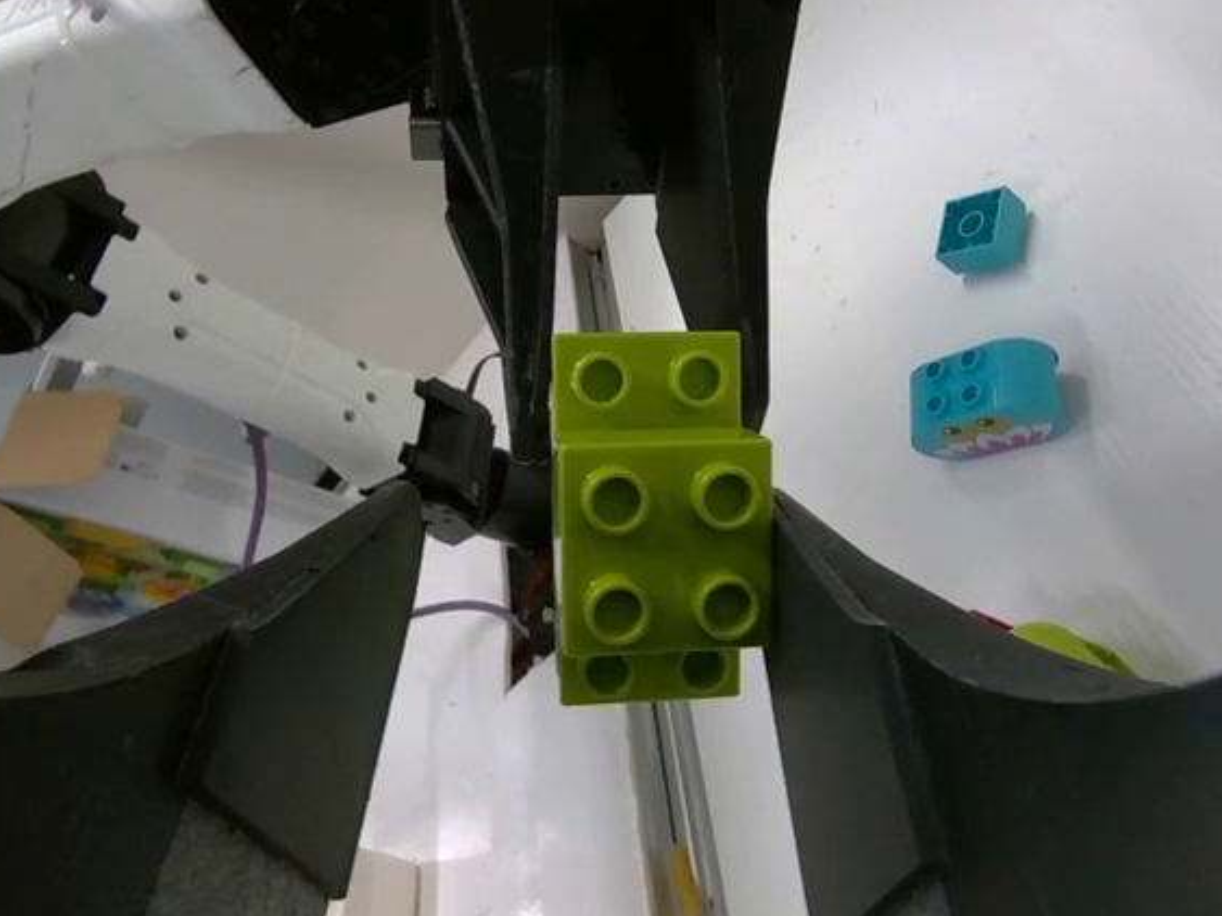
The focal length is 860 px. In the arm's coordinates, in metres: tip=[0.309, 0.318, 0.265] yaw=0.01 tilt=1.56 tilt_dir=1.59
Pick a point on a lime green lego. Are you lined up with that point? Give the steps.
Lime green lego: pixel (706, 671)
Going straight down, the gripper lands at: (1174, 767)
Offset right in the image ~ 0.005 m, ignoring height (the point only appears left of the landing spot because of the viewpoint)
Offset up in the image ~ -0.026 m, ignoring height (the point only appears above the landing spot because of the viewpoint)
Image right, in the arm's axes = (cos(yaw), sin(yaw)) = (cos(0.01), sin(0.01)) = (1.000, 0.010)
Image up, in the arm's axes = (-sin(yaw), cos(yaw)) = (-0.010, 1.000)
Move = offset right * image right + offset up * image up = 0.005 * (1.000, 0.010) + (-0.026) * (-0.010, 1.000) = (0.005, -0.026) m
Goal = tip + move = (0.309, 0.318) + (0.005, -0.026) = (0.314, 0.292) m
Length of the move = sqrt(0.005**2 + (-0.026)**2) = 0.026 m
Lined up (within 0.02 m)? 0.026 >= 0.02, so no
